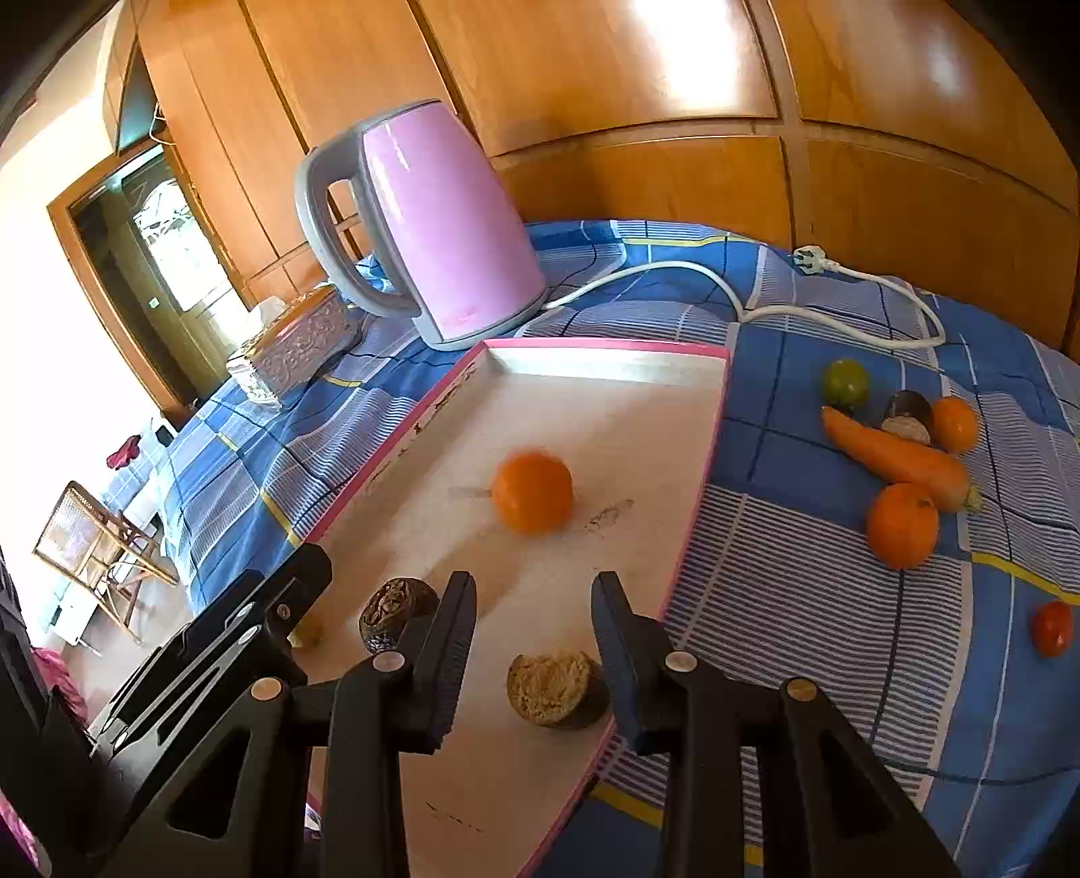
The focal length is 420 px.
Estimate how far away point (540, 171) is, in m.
0.423
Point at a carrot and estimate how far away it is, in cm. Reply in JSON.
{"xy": [886, 446], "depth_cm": 15.9}
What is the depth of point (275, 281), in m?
0.961
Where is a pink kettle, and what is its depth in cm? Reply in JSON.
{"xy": [447, 236], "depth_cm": 31.0}
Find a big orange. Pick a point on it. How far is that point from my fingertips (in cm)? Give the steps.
Where the fingertips would meet: at (534, 585), depth ≈ 12.9 cm
Big orange: at (534, 485), depth ≈ 18.9 cm
Ahead = object depth - fingertip depth = 18.9 - 12.9 = 6.0 cm
Right of the fingertips ≈ 0.0 cm
Down from the fingertips ≈ -3.0 cm
Distance = √(ahead² + right² + down²) = √(6.0² + 0.0² + (-3.0)²) = 6.7 cm
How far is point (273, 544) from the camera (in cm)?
27.0
